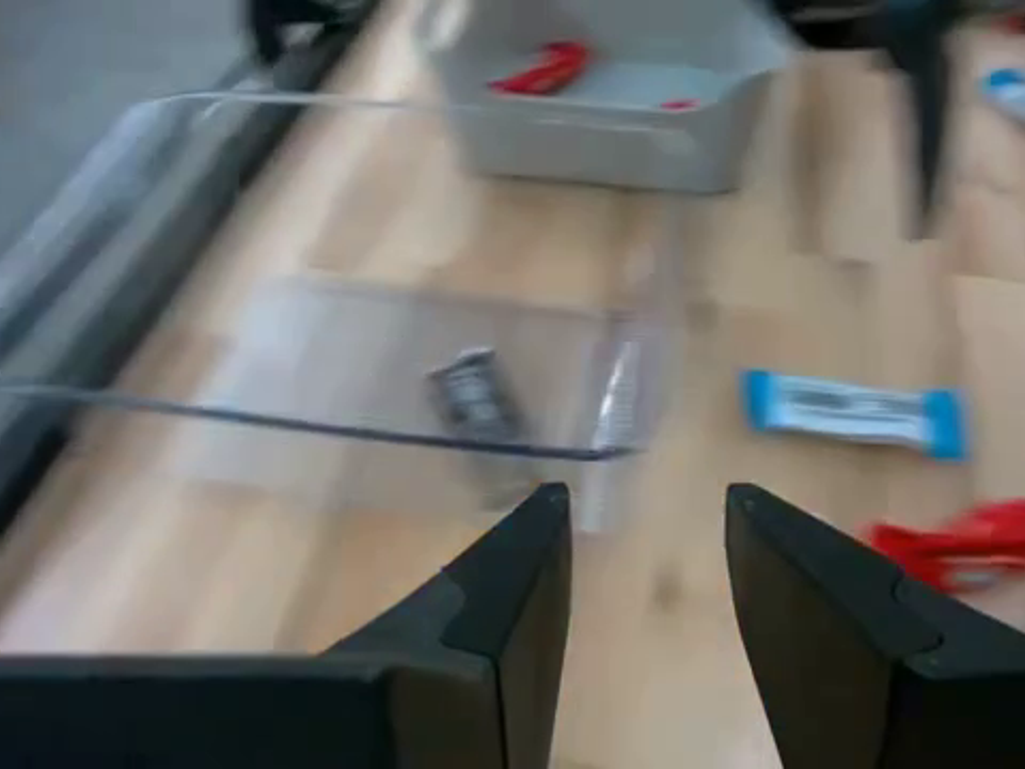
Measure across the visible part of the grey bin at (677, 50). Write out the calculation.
Actual size ~ 16.7 cm
Opposite edges: (445, 96), (763, 96)
Apparent size = 763 - 445 = 318 px
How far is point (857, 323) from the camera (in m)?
0.348
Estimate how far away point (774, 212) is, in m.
0.393
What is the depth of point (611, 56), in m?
0.467
